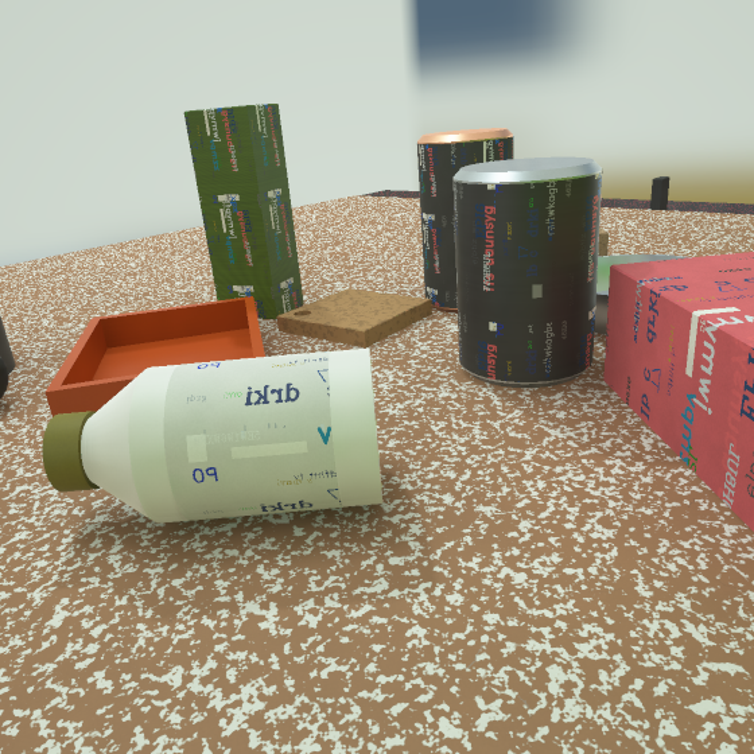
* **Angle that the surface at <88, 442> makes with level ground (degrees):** 60°
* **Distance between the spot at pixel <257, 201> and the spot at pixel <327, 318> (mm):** 99 mm
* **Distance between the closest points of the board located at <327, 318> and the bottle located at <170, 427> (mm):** 143 mm
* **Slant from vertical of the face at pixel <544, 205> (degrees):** 0°
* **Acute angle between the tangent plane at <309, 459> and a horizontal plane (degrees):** 83°
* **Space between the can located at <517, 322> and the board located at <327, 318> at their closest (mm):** 66 mm
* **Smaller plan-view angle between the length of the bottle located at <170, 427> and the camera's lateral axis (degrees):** 2°
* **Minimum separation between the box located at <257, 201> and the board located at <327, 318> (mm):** 21 mm
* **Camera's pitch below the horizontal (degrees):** 22°
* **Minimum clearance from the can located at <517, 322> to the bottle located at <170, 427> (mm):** 88 mm
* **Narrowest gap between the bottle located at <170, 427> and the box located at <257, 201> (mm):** 221 mm
